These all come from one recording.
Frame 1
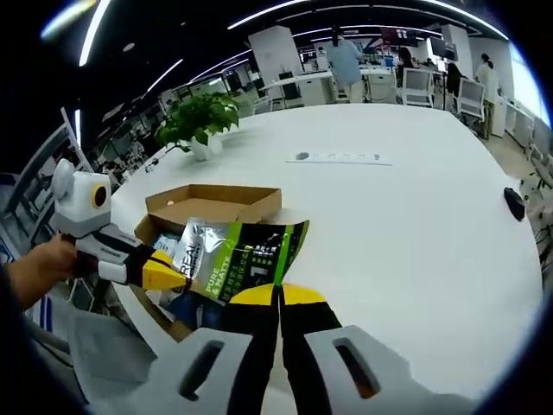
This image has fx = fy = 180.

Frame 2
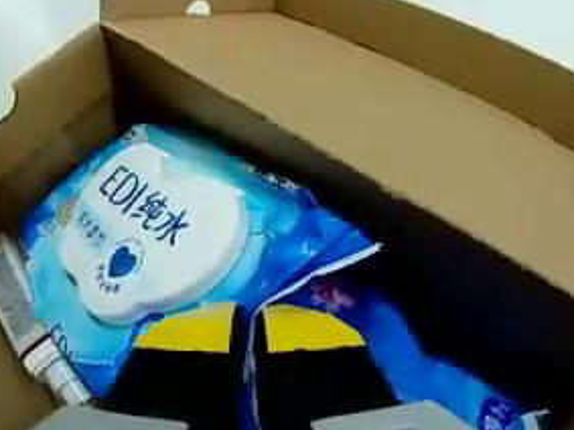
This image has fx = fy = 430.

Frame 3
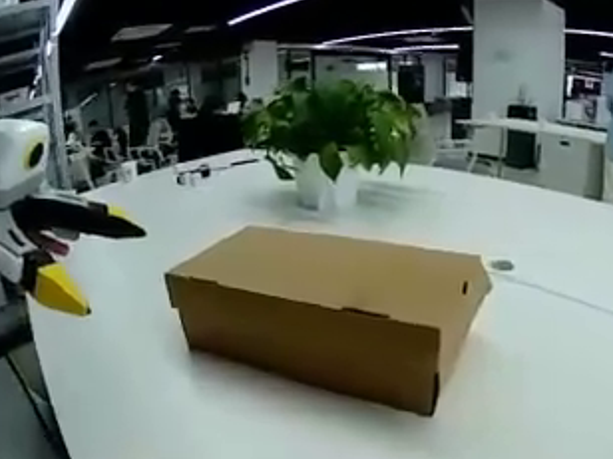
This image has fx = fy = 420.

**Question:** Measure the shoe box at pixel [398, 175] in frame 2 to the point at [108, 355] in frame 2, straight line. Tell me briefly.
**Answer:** Straight line: 11.6 centimeters.

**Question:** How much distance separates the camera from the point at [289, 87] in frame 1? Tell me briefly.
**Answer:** About 403.8 centimeters.

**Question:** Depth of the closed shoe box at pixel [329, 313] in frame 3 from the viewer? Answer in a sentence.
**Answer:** It's roughly 33.4 centimeters from the lens.

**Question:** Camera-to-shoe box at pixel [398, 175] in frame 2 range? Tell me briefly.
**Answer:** Around 13.1 centimeters.

